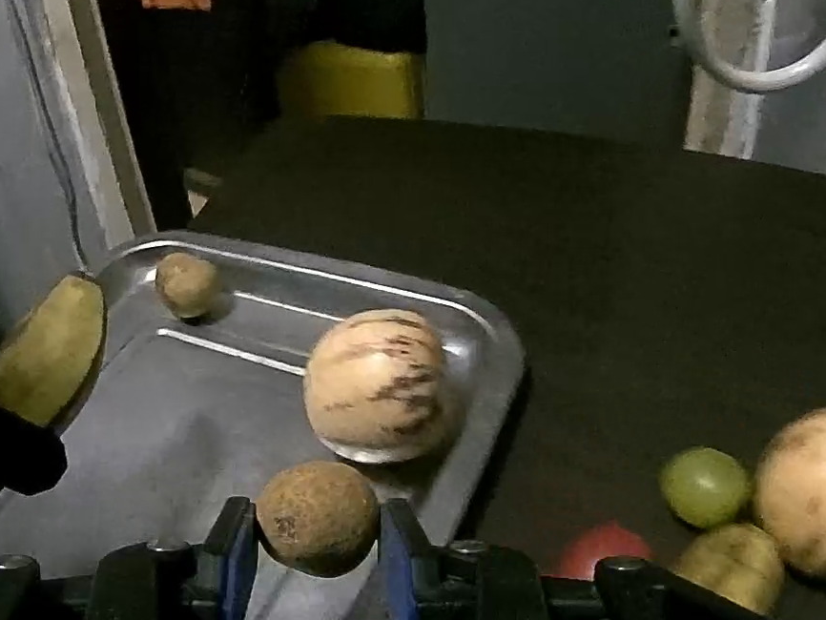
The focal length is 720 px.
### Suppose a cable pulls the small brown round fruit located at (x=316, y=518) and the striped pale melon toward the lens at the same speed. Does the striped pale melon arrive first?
No.

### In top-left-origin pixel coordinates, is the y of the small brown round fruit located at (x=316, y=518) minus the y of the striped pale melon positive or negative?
Positive.

